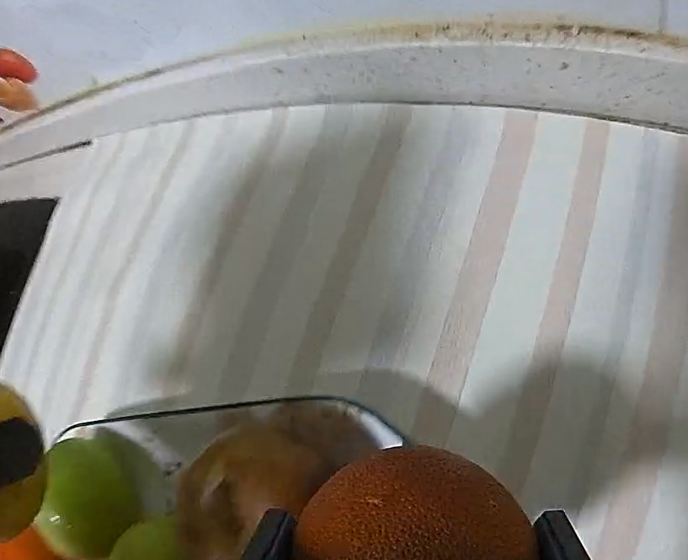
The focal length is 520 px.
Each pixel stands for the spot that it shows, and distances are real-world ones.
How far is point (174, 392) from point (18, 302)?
0.234 m

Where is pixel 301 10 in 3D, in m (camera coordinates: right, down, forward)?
(-0.025, -0.138, 0.241)

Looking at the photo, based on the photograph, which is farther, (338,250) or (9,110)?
(9,110)

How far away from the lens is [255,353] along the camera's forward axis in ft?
0.809

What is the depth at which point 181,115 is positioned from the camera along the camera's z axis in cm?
35.3

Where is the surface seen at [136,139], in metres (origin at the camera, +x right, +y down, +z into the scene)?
(-0.165, -0.117, 0.383)

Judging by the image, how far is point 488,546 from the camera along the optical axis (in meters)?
0.083

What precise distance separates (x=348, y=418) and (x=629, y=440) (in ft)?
0.339

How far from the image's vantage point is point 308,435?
188mm

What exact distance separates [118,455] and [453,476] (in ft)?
0.663

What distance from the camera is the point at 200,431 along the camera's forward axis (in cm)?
21.7

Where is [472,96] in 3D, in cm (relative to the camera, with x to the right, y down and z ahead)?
(6.0, -9.4, 24.5)

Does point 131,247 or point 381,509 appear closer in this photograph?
point 381,509

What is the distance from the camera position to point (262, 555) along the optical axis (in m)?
0.087

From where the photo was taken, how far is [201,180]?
319 mm

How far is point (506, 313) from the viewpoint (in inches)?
7.87

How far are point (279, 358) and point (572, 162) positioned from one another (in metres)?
0.160

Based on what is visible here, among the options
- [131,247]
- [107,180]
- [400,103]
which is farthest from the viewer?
[107,180]

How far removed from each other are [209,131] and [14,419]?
9.60 inches

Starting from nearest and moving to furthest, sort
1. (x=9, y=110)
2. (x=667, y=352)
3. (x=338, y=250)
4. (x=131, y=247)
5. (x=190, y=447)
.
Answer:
1. (x=667, y=352)
2. (x=190, y=447)
3. (x=338, y=250)
4. (x=131, y=247)
5. (x=9, y=110)

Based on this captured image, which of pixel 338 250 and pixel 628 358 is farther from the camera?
pixel 338 250

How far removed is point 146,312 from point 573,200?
237 millimetres

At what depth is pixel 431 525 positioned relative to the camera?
0.085 metres
